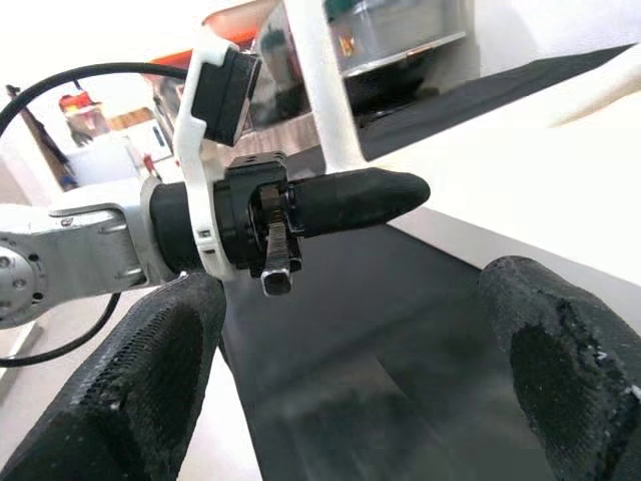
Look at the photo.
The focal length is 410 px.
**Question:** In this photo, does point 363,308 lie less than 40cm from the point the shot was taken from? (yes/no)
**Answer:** yes

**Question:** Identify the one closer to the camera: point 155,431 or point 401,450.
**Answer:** point 155,431

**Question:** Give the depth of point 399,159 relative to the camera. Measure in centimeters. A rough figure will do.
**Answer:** 43cm

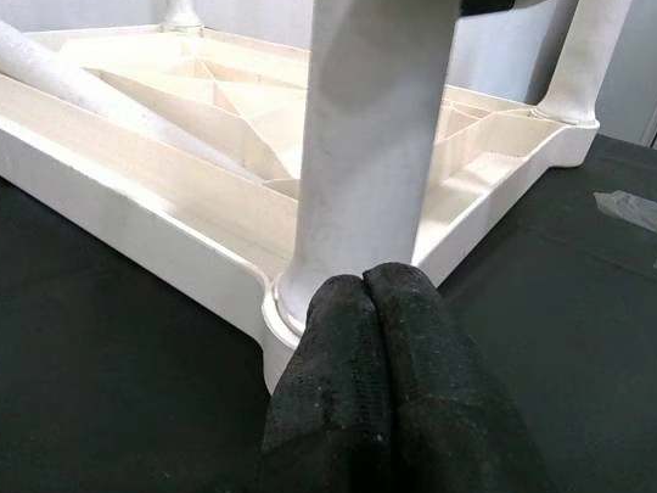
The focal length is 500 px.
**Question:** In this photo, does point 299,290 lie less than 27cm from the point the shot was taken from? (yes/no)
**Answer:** yes

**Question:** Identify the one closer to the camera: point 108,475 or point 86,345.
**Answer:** point 108,475

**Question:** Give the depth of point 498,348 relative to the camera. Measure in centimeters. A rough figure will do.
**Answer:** 22cm

